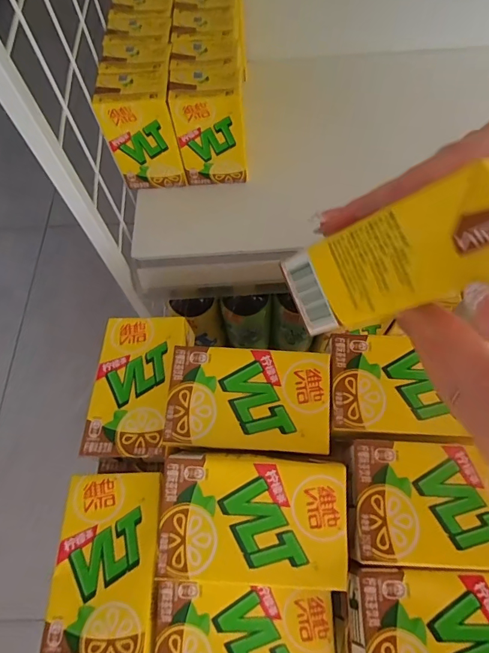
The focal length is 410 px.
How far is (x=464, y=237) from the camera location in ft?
0.47

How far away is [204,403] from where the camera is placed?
0.27 m

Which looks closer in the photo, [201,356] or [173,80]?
[201,356]

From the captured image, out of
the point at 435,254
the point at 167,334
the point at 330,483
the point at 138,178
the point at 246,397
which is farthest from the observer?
the point at 138,178

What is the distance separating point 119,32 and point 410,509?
0.47 meters

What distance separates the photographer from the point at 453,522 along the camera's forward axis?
0.780 ft

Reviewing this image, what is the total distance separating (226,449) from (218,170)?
11.16 inches

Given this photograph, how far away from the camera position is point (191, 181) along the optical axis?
0.43 meters

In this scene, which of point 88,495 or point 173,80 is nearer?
point 88,495

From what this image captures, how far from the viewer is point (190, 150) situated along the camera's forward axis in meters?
0.40

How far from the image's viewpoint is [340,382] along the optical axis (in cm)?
27.3

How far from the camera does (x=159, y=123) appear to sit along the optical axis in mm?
365

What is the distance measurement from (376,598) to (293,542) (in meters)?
0.05

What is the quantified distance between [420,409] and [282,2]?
506mm

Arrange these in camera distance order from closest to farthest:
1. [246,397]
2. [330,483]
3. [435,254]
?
[435,254] → [330,483] → [246,397]

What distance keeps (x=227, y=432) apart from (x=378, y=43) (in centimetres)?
54.1

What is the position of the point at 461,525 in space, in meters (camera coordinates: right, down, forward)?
(0.122, 0.111, 0.237)

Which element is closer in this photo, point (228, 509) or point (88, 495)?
point (228, 509)

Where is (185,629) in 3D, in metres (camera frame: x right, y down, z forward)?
(-0.034, 0.177, 0.259)

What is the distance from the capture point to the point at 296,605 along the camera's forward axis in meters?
0.26

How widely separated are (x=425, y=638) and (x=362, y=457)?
8.8 cm

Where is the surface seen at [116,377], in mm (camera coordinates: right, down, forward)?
(-97, 38, 322)

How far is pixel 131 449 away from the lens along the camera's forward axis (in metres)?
0.30
